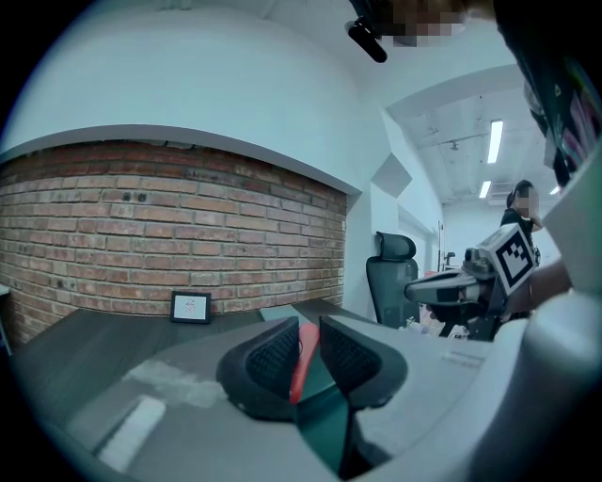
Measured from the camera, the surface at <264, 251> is 24.1 in away.
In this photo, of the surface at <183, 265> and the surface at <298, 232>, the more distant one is the surface at <298, 232>.
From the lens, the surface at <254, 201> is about 23.0 in away.
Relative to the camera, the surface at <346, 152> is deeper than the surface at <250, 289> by 6.7 in.
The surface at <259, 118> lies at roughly 17.4 in from the camera.
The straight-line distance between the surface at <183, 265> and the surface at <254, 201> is 15.0 in.
